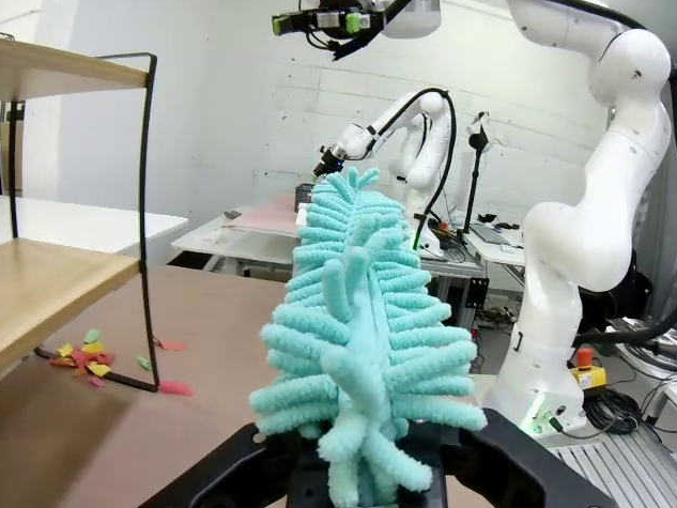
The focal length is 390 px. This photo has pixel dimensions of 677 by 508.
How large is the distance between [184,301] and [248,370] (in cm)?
23.4

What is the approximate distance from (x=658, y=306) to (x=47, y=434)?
3798mm

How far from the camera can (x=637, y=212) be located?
255.8 centimetres

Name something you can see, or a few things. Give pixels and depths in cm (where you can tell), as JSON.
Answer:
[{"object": "duster", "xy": [359, 341]}, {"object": "shelf", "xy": [48, 288], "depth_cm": 25.6}]

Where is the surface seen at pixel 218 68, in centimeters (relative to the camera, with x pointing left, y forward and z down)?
(103.8, 300.1, -161.1)

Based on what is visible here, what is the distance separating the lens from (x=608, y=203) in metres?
0.467

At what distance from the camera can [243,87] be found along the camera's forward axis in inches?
120.48

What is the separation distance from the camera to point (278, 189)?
3.309 meters

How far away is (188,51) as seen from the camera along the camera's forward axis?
2552mm

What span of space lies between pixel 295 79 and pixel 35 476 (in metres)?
3.277

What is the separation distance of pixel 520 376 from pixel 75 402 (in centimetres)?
65.2

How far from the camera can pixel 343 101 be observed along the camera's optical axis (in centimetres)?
309.4

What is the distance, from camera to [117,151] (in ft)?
6.318

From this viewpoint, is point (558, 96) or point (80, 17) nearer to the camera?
point (80, 17)

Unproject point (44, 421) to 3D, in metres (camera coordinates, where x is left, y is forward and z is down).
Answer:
(0.311, 0.297, 0.176)

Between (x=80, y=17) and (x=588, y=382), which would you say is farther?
(x=80, y=17)

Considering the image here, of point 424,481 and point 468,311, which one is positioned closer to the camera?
point 424,481

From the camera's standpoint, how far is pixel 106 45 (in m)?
1.552
